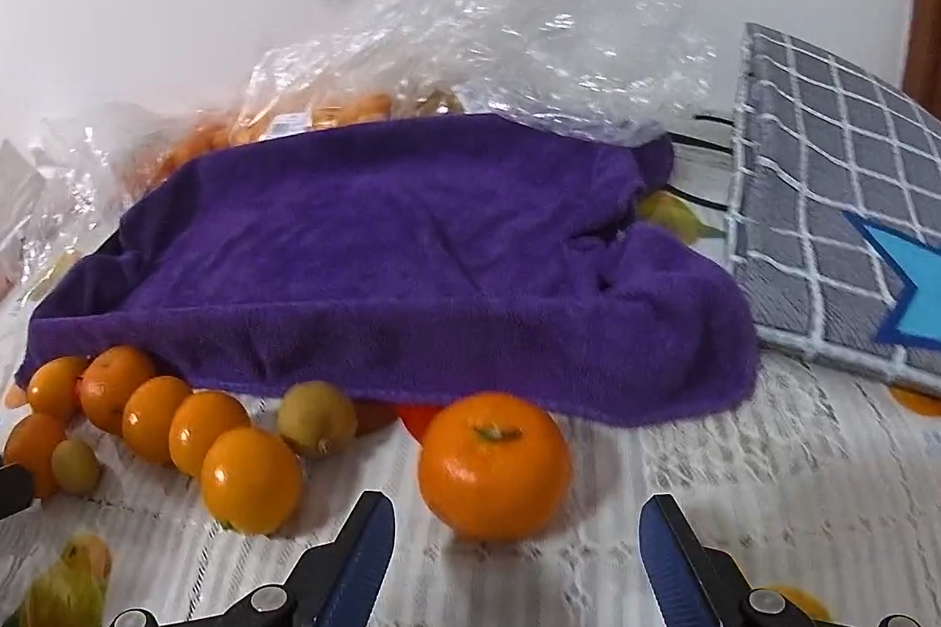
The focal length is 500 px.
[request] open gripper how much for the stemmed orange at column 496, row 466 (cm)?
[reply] Close to 4.2 centimetres.
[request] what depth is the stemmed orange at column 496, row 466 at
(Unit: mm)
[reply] Maybe 123 millimetres.
